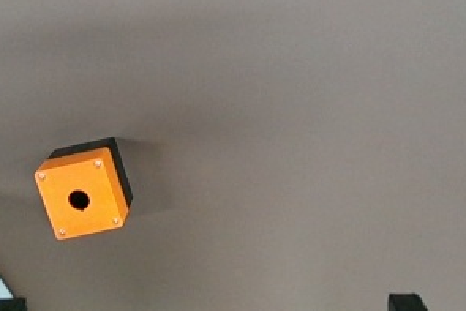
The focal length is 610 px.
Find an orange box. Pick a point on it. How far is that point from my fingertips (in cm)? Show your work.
Where the fingertips would meet: at (208, 307), depth ≈ 16.4 cm
Orange box: at (81, 180), depth ≈ 60.8 cm
Forward = object depth − fingertip depth = 60.8 − 16.4 = 44.4 cm
Right of the fingertips ≈ -15.6 cm
Down from the fingertips ≈ 3.6 cm
Straight-line distance = √(forward² + right² + down²) = √(44.4² + (-15.6)² + 3.6²) = 47.2 cm
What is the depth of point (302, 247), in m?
0.697
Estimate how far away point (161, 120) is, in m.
0.657
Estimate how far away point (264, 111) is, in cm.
65.4
